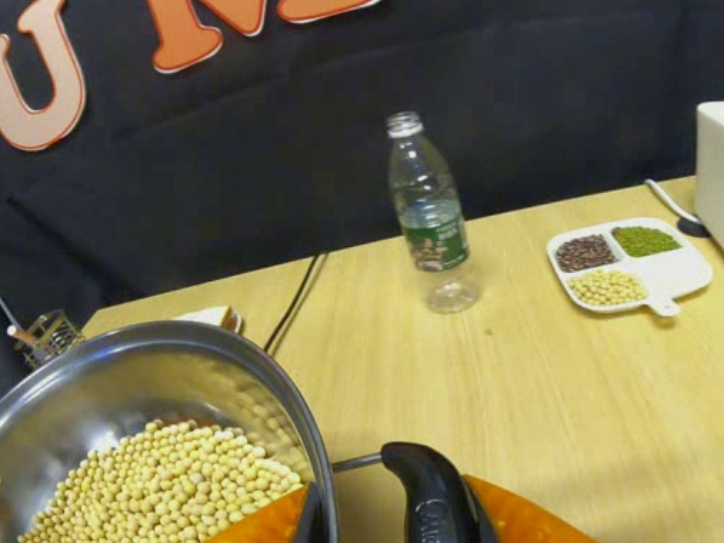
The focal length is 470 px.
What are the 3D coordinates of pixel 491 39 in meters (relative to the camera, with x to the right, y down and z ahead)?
(0.181, -0.380, 0.562)

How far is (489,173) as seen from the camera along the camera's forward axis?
67.8 cm

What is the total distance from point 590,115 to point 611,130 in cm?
4.9

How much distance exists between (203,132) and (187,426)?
576mm

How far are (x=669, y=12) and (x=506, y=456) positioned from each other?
2.501ft

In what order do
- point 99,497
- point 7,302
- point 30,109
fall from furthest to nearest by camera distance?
point 7,302 > point 30,109 > point 99,497

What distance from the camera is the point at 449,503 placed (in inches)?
4.40

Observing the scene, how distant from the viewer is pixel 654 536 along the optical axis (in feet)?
0.649

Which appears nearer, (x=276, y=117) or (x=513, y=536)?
(x=513, y=536)

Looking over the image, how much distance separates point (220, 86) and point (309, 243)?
1.075ft

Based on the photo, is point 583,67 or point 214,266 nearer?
point 583,67

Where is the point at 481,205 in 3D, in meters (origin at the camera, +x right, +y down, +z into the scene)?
(0.191, -0.121, 0.709)

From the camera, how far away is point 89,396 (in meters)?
0.236

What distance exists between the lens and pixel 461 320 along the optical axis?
0.457m

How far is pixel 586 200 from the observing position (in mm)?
592

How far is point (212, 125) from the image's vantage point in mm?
656

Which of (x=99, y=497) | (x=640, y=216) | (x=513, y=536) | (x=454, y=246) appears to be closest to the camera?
(x=513, y=536)

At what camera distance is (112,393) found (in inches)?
9.35

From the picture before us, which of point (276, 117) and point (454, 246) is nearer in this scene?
point (454, 246)

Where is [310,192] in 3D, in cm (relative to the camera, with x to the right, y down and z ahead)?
(-8.2, -14.2, 71.4)

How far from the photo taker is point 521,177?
67.8 centimetres

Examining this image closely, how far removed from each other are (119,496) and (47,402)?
0.087m

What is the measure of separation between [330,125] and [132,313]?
46.3 cm
